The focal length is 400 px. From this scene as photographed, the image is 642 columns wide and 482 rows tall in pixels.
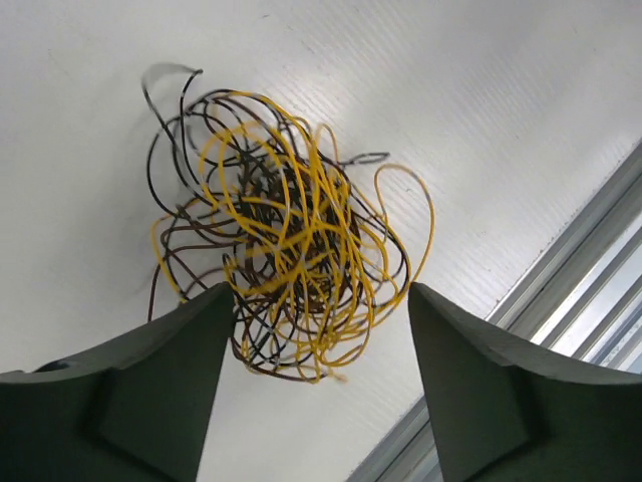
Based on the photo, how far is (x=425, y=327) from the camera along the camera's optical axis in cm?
12.7

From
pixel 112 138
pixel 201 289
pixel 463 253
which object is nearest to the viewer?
pixel 112 138

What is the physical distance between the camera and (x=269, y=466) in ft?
0.853

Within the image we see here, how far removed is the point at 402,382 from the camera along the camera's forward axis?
26.4cm

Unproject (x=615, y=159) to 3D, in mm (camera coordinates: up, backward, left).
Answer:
(63, -258, -209)

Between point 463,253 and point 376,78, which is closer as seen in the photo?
point 376,78

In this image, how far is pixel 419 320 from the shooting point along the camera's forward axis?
13.6cm

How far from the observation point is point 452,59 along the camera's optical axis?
22.2cm

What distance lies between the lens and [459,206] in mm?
243

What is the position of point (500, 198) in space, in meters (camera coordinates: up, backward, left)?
(0.035, -0.247, -0.122)

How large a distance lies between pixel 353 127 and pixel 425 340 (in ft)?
0.448

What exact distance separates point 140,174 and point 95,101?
3.9 cm

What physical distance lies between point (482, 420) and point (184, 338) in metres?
0.073

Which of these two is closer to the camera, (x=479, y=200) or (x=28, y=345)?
(x=28, y=345)

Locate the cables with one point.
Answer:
(286, 251)

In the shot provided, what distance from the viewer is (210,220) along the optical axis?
0.712 ft

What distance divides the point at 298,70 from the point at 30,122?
133 millimetres

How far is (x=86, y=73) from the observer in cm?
19.2
